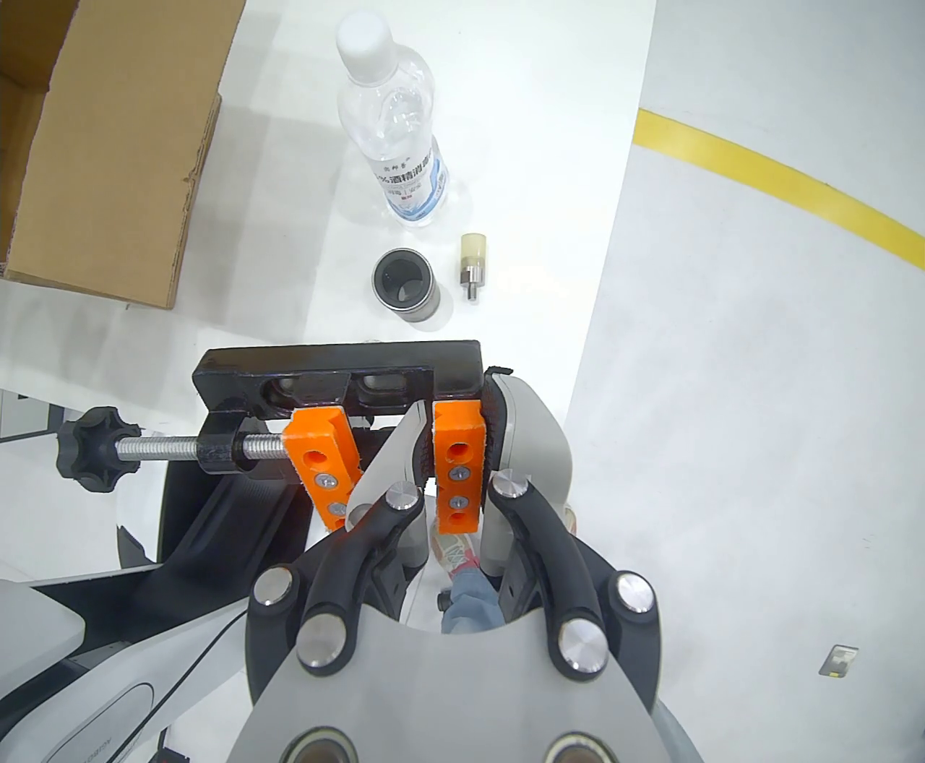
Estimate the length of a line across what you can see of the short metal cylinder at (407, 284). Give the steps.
Actual size ≈ 5.1 cm
Opposite edges: (381, 302), (432, 268)
Apparent size = √((432 − 381)² + (302 − 268)²) = 61 px
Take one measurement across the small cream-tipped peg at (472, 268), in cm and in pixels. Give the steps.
Actual size ≈ 6.7 cm
Opposite edges: (472, 300), (473, 233)
Apparent size = √((473 − 472)² + (300 − 233)²) = 67 px
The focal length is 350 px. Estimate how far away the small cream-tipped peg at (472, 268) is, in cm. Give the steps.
Depth = focal length × actual size / apparent size = 350 × 6.7 / 67 = 35.0 cm
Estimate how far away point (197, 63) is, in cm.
21.4
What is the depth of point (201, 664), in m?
0.46
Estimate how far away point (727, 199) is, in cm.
93.3
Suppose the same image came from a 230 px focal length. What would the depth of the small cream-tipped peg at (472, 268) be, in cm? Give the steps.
Depth = focal length × actual size / apparent size = 230 × 6.7 / 67 = 23.0 cm
